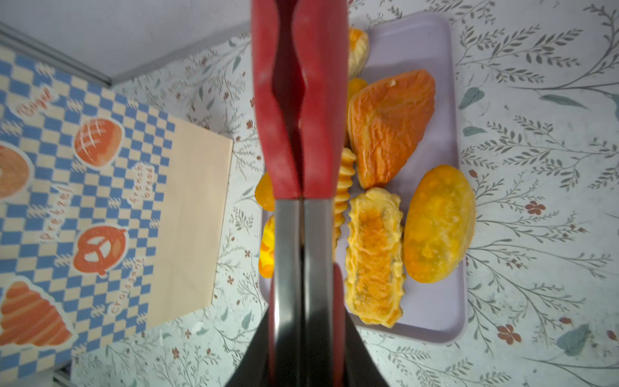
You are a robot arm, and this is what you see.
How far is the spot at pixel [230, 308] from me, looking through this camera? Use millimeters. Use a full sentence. The spot at pixel [230, 308] appears at a camera distance of 363 mm.
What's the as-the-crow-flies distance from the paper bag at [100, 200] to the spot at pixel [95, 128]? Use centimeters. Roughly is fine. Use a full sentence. The estimated distance from the spot at pixel [95, 128] to the paper bag at [100, 200] is 8 cm.
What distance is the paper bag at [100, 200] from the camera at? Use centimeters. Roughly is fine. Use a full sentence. The paper bag at [100, 200] has a depth from the camera of 25 cm.
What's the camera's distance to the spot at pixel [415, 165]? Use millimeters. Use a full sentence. The z-distance from the camera to the spot at pixel [415, 165] is 276 mm.
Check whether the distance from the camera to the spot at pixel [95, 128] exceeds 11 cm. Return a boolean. True
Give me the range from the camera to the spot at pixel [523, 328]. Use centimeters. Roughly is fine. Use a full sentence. The estimated depth of the spot at pixel [523, 328] from the camera is 22 cm.
